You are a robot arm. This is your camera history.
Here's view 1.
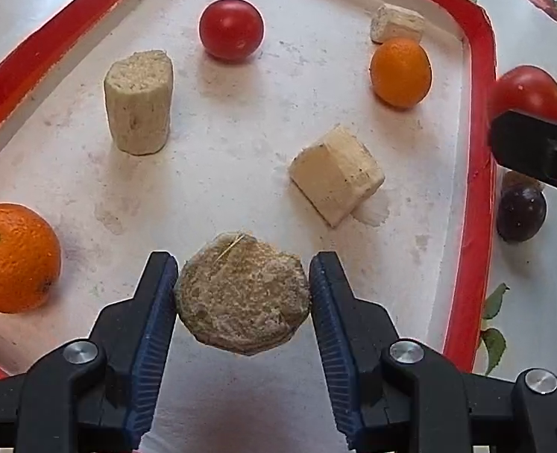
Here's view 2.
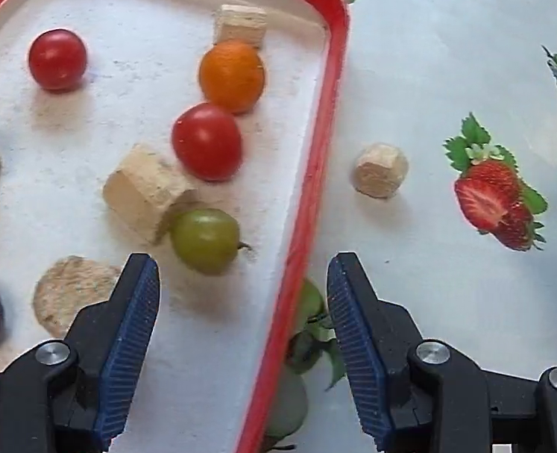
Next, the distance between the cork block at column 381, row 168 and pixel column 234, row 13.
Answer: 0.116 m
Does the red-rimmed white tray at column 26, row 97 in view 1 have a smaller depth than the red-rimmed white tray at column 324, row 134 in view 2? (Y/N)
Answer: Y
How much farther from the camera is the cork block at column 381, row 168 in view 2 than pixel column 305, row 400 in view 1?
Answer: 0.057 m
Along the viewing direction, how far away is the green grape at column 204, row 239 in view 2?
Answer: 0.174 m
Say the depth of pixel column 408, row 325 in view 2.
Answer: 0.092 m
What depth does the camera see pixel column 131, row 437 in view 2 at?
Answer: 0.153 m
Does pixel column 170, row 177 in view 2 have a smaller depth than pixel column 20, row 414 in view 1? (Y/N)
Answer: N
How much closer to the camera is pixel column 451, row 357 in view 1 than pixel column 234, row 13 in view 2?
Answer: 0.074 m
